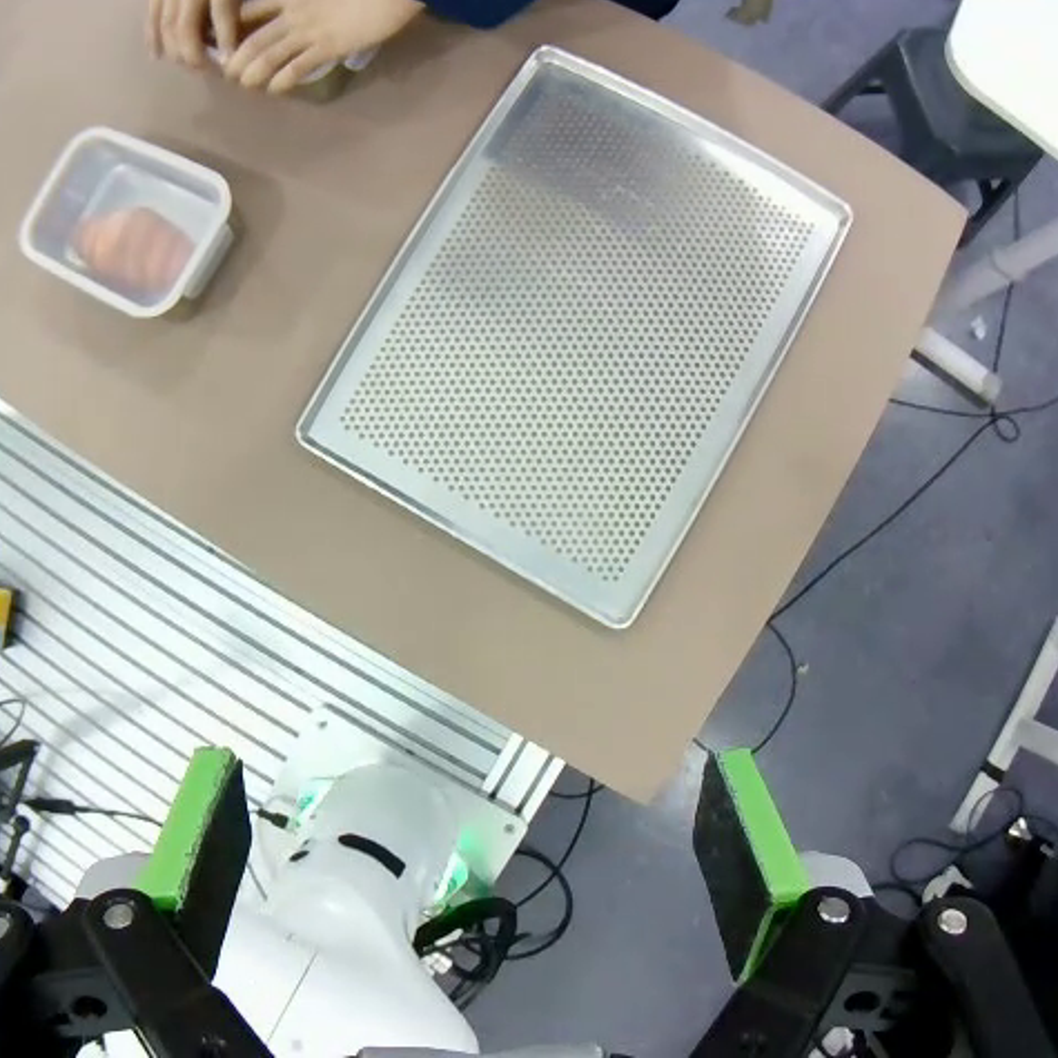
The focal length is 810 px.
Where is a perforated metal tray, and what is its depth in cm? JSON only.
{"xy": [551, 373], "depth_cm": 62.6}
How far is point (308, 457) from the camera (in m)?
0.646
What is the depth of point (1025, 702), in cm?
139.3
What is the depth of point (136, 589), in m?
0.804
